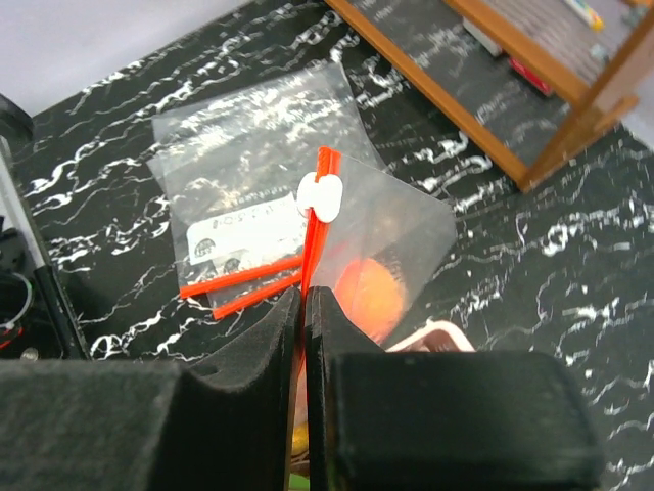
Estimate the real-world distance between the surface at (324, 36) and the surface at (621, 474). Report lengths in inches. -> Looks like 25.9 inches.
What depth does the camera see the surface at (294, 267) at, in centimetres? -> It's roughly 47.3 centimetres from the lens.
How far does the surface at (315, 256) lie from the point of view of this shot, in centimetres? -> Depth: 14.0 centimetres.
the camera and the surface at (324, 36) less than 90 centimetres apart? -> Yes.
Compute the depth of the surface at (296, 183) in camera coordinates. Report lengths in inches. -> About 20.1 inches from the camera.
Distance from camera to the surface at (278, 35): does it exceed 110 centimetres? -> No.
